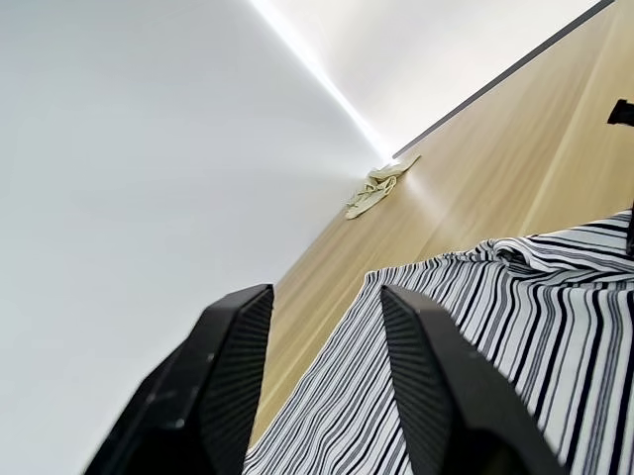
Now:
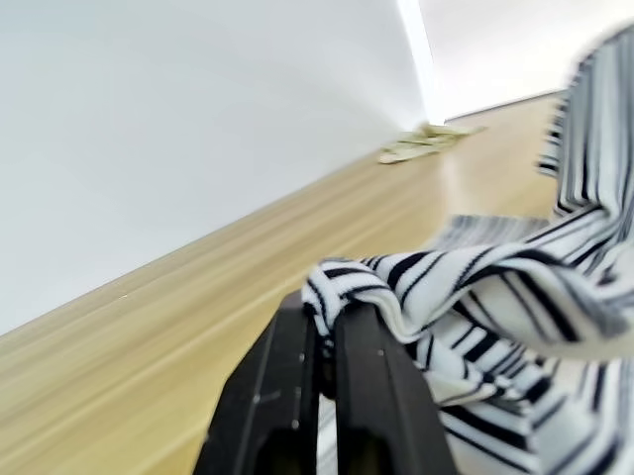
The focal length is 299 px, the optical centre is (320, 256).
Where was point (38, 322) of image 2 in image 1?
hidden
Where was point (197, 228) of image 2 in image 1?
hidden
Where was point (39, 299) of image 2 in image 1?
hidden
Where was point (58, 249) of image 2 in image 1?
[119, 392]
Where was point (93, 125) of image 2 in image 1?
[120, 281]
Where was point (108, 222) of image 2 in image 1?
[151, 354]
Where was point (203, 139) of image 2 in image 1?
[207, 256]
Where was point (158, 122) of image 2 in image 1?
[168, 258]
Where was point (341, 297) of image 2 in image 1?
moved
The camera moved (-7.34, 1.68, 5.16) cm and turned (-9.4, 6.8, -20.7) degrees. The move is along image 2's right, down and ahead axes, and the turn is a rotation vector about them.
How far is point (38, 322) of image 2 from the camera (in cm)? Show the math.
Match in image 1: hidden, so can't triangulate
Depth by eye: about 49.8 cm
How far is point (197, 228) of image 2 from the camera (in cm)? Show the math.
Match in image 1: hidden, so can't triangulate
Depth by eye: about 62.1 cm
